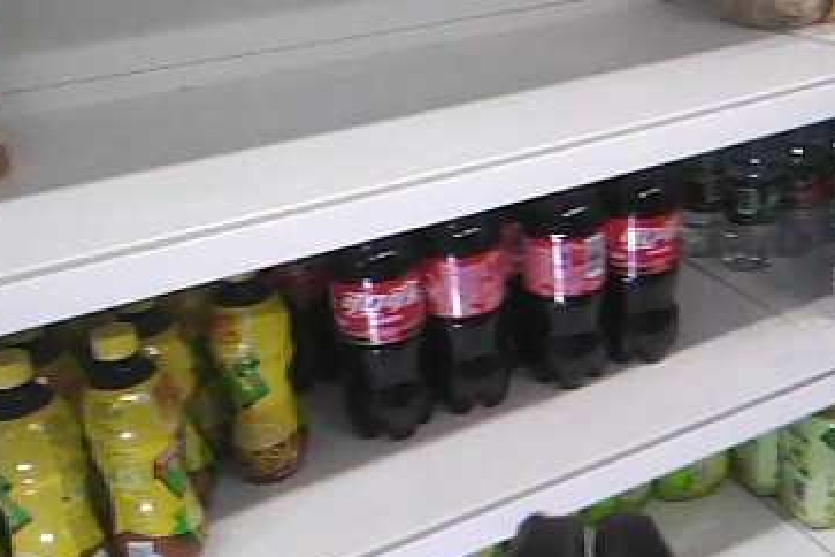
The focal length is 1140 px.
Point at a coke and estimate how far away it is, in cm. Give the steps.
Position in the image: (378, 304)
Opposite edges: (339, 345), (419, 334)
Apparent span = √((419 - 339)² + (345 - 334)²) = 81 px
True span ≈ 6.8 cm
Distance from the camera = focal length · true span / apparent span = 1140 · 6.8 / 81 = 95.7 cm
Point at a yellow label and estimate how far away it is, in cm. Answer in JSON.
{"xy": [134, 431], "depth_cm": 80.0}
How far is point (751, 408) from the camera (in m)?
1.062
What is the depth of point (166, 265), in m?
0.703
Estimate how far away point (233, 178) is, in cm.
79.6
